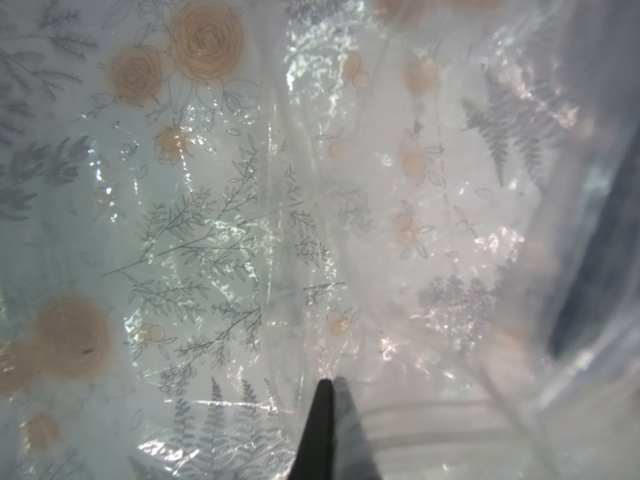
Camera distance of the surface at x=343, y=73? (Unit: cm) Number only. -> 14.5
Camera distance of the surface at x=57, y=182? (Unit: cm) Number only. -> 15.4
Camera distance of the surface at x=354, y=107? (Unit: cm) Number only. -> 14.6
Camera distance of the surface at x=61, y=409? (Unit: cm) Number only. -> 16.3
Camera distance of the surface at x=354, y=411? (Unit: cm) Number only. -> 15.7
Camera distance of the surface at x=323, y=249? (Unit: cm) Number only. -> 15.1
